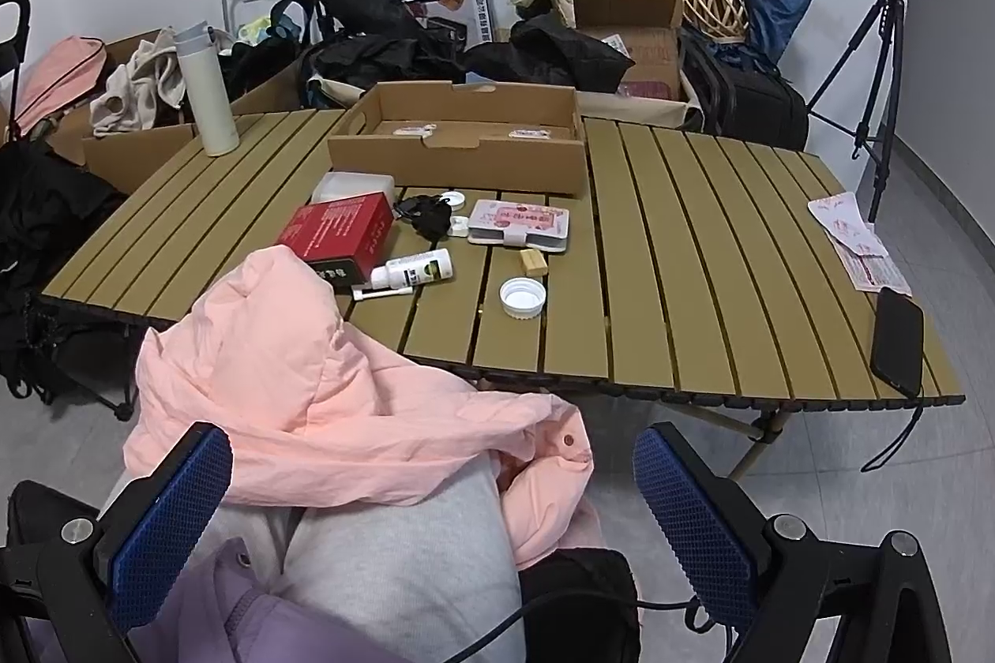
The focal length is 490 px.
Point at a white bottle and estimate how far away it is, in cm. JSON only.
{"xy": [426, 267], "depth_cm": 45.0}
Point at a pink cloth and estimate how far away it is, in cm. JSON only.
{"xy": [329, 420], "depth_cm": 29.5}
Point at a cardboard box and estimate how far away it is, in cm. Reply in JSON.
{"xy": [338, 238], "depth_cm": 44.9}
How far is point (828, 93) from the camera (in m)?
0.942
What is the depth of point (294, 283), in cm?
33.6
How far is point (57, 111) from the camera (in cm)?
111.0
